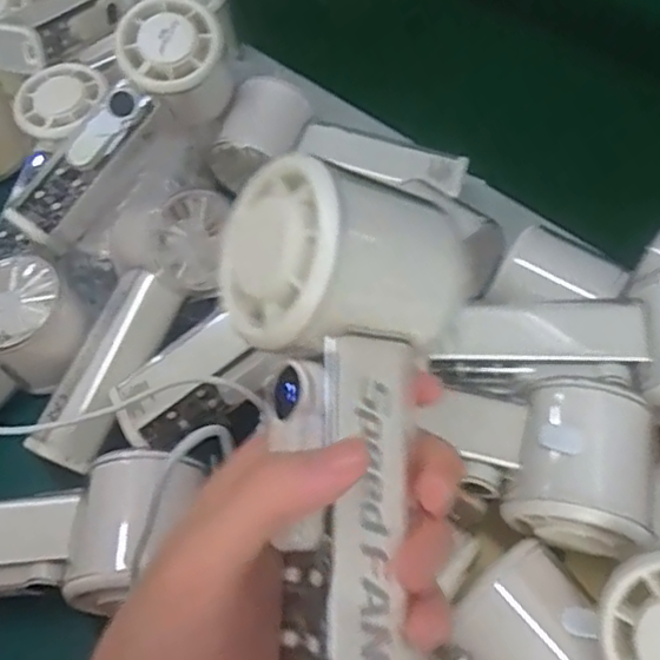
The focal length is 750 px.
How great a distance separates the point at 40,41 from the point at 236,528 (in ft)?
1.282

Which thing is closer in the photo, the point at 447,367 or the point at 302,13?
the point at 447,367

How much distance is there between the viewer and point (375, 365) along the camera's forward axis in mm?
219

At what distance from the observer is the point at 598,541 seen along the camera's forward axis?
0.977ft

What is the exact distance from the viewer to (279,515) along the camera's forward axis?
18.7 centimetres

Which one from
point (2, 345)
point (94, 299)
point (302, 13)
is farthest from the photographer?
point (302, 13)

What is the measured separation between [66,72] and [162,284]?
0.171 m

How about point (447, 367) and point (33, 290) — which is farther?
point (33, 290)

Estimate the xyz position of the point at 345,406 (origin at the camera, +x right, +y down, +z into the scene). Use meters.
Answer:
(0.005, 0.021, 0.213)

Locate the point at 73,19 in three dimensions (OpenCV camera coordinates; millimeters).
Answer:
(-170, -206, 488)

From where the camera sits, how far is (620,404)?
30.7 centimetres

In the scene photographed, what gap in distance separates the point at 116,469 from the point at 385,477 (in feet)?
0.549

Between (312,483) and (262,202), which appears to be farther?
(262,202)

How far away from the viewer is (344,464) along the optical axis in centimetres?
18.5

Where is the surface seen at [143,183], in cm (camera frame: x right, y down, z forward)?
(-10.9, -8.6, 43.6)

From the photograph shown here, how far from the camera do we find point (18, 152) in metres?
0.483

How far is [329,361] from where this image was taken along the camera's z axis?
21.2cm

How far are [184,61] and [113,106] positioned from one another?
4.5 cm

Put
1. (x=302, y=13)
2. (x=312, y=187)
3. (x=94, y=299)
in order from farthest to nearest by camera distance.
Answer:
1. (x=302, y=13)
2. (x=94, y=299)
3. (x=312, y=187)

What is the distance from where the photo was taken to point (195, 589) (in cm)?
18.9

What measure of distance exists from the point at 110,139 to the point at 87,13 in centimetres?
16.0

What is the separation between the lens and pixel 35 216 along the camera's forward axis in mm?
402

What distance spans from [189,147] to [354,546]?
30.8cm
